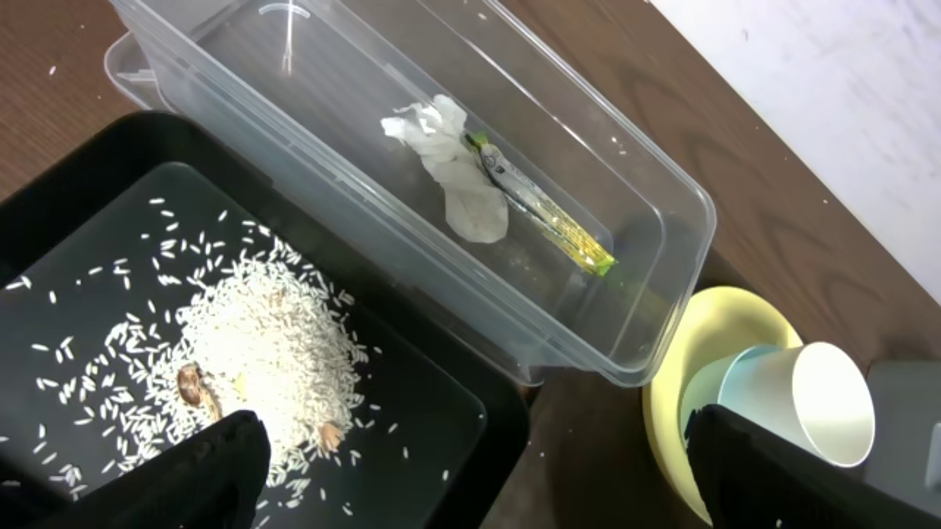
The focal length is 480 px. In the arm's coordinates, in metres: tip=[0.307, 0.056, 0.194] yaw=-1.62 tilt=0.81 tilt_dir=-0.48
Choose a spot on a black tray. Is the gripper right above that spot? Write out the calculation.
Black tray: pixel (77, 219)
Where the gripper would land: (331, 405)
Error right in the picture ≈ -0.135 m
Error up in the picture ≈ 0.092 m
Picture right, in the arm's axes = (cos(yaw), sin(yaw)) = (cos(-1.62), sin(-1.62)) = (-0.049, -0.999)
Picture up, in the arm's axes = (-sin(yaw), cos(yaw)) = (0.999, -0.049)
Move = error right × picture right + error up × picture up = -0.135 × (-0.049, -0.999) + 0.092 × (0.999, -0.049) = (0.099, 0.130) m
New position = tip + move = (0.307, 0.056) + (0.099, 0.130) = (0.406, 0.186) m
Length of the move = √(0.099² + 0.130²) = 0.163 m
Lined up (within 0.02 m)? 0.163 ≥ 0.02, so no
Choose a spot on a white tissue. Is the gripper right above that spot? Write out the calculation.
White tissue: pixel (475, 200)
Where the gripper would land: (331, 405)
Error right in the picture ≈ 0.073 m
Error up in the picture ≈ 0.125 m
Picture right, in the arm's axes = (cos(yaw), sin(yaw)) = (cos(-1.62), sin(-1.62)) = (-0.049, -0.999)
Picture up, in the arm's axes = (-sin(yaw), cos(yaw)) = (0.999, -0.049)
Move = error right × picture right + error up × picture up = 0.073 × (-0.049, -0.999) + 0.125 × (0.999, -0.049) = (0.121, -0.079) m
New position = tip + move = (0.307, 0.056) + (0.121, -0.079) = (0.428, -0.023) m
Length of the move = √(0.121² + (-0.079)²) = 0.145 m
Lined up (within 0.02 m)? 0.145 ≥ 0.02, so no
